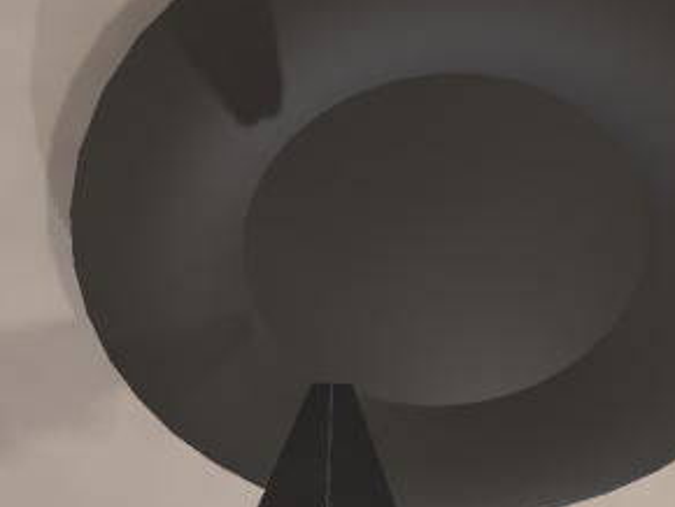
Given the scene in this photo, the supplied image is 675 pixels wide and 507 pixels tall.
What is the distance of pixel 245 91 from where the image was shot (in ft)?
0.470

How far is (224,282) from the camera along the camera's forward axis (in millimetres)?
176

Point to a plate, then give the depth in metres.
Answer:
(466, 194), 0.162 metres

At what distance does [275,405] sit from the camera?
195 millimetres

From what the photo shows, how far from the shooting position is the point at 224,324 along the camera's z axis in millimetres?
182

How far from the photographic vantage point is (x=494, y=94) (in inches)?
5.84

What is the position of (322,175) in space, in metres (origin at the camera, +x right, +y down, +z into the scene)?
(-0.003, -0.018, 0.161)

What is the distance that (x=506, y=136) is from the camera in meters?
0.154

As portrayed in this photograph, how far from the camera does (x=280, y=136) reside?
15.5cm

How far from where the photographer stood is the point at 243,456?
0.200 m
